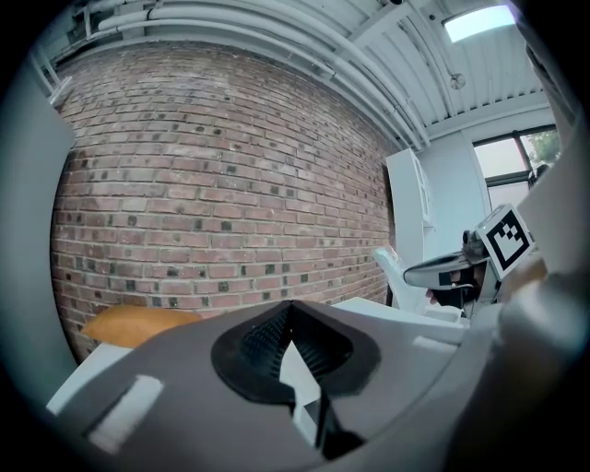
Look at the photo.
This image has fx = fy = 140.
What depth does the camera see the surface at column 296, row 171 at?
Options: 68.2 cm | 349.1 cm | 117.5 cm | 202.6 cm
68.2 cm
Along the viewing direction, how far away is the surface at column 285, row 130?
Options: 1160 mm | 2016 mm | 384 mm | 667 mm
667 mm
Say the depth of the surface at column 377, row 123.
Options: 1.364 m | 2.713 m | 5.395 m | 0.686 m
1.364 m
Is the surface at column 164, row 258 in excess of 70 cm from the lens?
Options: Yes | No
No
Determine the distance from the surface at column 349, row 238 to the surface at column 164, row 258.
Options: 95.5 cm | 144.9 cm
95.5 cm
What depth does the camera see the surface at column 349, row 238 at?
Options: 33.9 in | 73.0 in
33.9 in
